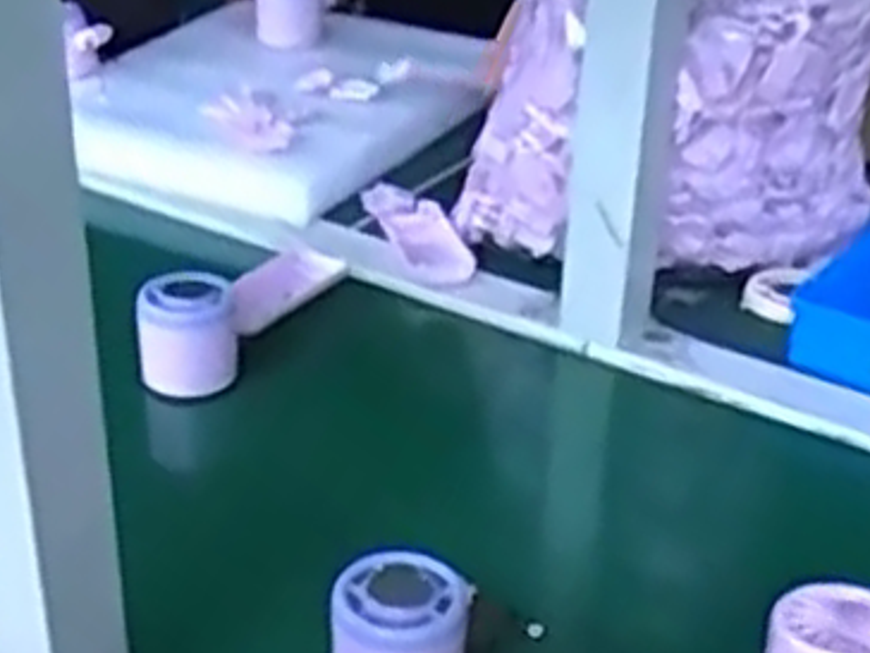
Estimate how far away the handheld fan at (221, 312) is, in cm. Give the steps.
Endpoints: (134, 312), (347, 274)
Physical size ≈ 12.9 cm
Size in pixels = √((347 − 134)² + (312 − 274)²) = 216 px
Focal length ≈ 1480 px
Depth = focal length × physical size ÷ size in pixels = 1480 × 12.9 ÷ 216 = 88.4 cm
